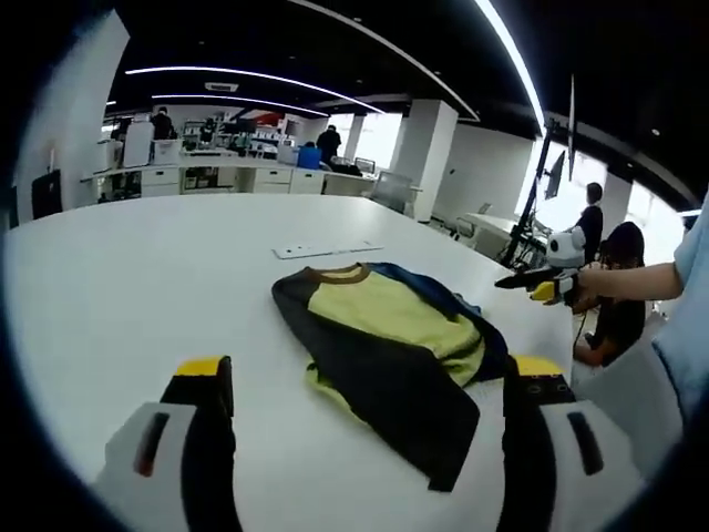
Q: Compared to pixel <471, 428>, how much farther from the lens is the garment at <382, 349>?
A) 0.081 m B) 0.050 m
A: A
Q: If I'm looking through this camera, how far away is the long thin white strip at <327, 248>?
A) 0.538 m B) 0.262 m
A: A
Q: Estimate the distance between the camera and pixel <411, 359>.
A) 0.236 m B) 0.376 m C) 0.599 m
A: A
Q: Tell me the distance from the viewpoint to pixel <236, 372>.
A) 0.047 m B) 0.196 m C) 0.402 m D) 0.096 m
A: B
Q: Which of these two is further from the camera: pixel <392, 370>, pixel <266, 323>?
A) pixel <266, 323> B) pixel <392, 370>
A: A
Q: Looking at this photo, what's the depth of pixel <318, 453>?
A) 0.768 m B) 0.253 m C) 0.441 m D) 0.145 m
A: D
Q: Compute the depth of pixel <257, 78> in camera coordinates.
A) 5.655 m B) 13.096 m C) 8.606 m D) 3.716 m
A: D
